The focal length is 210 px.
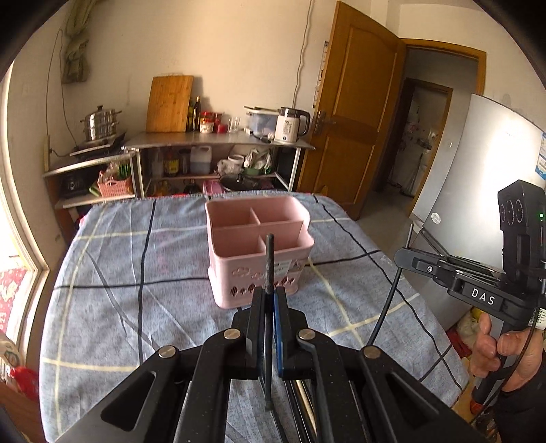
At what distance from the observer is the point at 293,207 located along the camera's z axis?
0.34m

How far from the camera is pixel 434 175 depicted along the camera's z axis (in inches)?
78.50

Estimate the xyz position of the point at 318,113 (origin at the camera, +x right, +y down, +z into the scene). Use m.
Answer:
(0.331, -0.860, 1.226)

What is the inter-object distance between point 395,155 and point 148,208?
3.42m

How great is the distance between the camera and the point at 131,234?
15.64 inches

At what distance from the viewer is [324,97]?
1154 millimetres

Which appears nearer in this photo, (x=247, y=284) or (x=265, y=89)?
(x=247, y=284)

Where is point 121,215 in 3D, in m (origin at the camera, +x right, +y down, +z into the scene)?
(-0.382, -0.061, 0.440)

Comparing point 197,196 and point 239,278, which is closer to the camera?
point 239,278

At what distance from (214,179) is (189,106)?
1.968ft

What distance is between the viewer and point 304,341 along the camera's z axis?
0.243ft

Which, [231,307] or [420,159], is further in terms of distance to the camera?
[420,159]

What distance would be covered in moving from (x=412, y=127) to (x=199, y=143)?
3.40m

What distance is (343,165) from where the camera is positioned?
157.0 cm

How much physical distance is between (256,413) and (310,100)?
1911mm

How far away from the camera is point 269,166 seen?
158.3 cm

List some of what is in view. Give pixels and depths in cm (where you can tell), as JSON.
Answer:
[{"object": "fridge", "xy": [478, 177]}, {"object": "wooden door", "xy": [355, 112], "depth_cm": 128.3}, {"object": "thin black chopstick", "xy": [270, 259]}, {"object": "pink utensil holder", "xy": [235, 259], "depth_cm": 25.7}, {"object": "table stand metal shelves", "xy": [218, 141], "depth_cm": 109.1}, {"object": "blue checked tablecloth", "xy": [137, 259], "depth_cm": 34.7}]

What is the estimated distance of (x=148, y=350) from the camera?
22.4cm
